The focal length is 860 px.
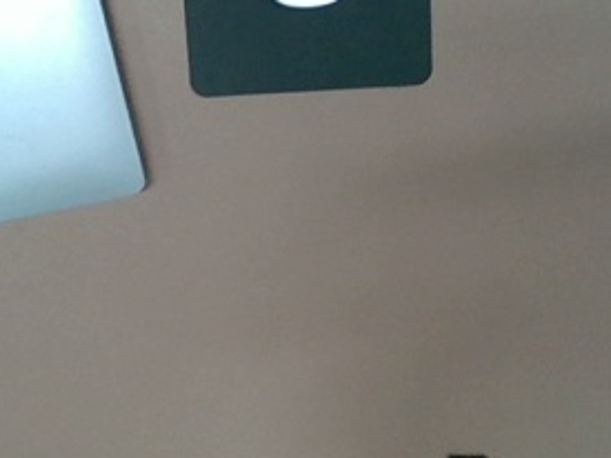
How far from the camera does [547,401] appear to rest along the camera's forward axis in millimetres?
660

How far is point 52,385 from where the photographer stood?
25.56 inches

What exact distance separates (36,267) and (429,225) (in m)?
0.286

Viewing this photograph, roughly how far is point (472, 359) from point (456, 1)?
0.258m

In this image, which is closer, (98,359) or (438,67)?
(438,67)

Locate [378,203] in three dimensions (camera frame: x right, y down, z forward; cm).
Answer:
(5.1, -1.9, 61.2)

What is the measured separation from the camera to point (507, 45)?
0.582m

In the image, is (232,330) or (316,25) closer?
(316,25)

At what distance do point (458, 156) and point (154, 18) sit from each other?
22.9 cm

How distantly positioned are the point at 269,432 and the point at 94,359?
144 millimetres

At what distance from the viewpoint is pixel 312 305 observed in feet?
2.078

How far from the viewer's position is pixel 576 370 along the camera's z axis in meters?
0.653

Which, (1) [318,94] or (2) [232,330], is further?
(2) [232,330]

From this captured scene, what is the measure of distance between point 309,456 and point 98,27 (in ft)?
1.166

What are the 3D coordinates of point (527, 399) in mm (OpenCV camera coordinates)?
(163, 125, 659)

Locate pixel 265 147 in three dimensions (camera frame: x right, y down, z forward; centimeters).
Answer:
(-2.8, -5.7, 59.8)

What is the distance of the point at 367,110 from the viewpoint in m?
0.592

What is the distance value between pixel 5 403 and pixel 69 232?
5.89 inches

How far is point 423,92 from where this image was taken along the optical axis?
0.589 m

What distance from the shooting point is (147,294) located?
0.629 m

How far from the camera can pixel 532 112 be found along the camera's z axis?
59.5 centimetres
